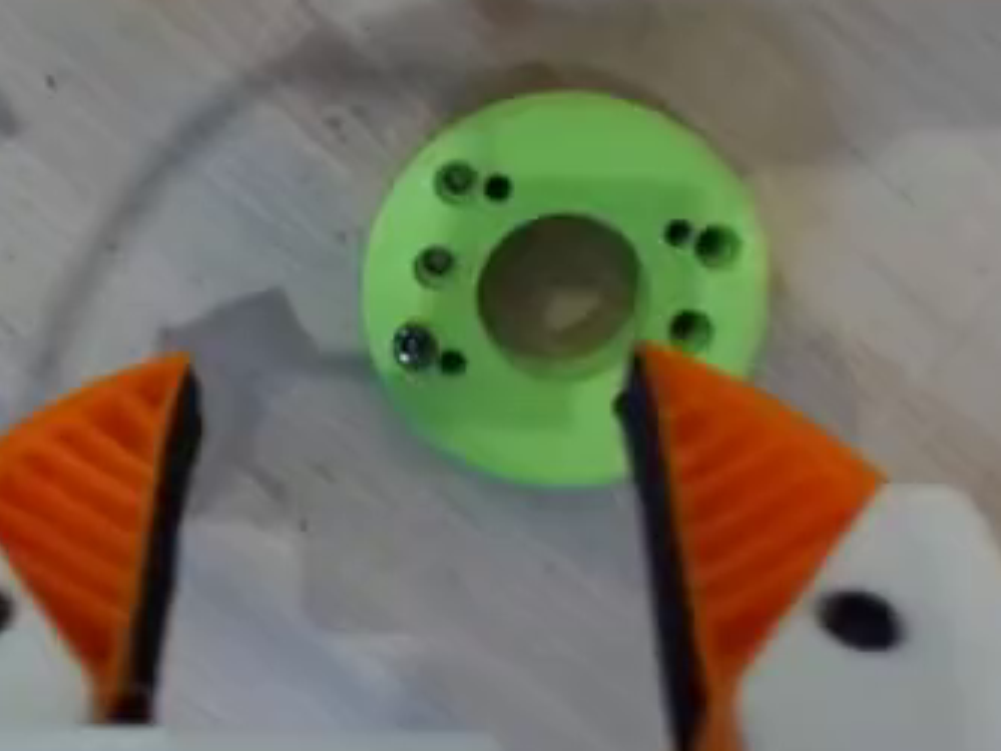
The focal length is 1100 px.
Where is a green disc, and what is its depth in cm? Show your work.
Pixel: (566, 235)
Endpoints: (402, 414), (711, 151)
Span in the image = sqrt((711 - 402)**2 + (414 - 151)**2) = 406 px
Actual span ~ 8.8 cm
Distance from the camera = focal length * actual span / span in the image = 1100 * 8.8 / 406 = 23.8 cm
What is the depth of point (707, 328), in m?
0.241
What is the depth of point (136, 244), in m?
0.264
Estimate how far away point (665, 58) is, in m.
0.248
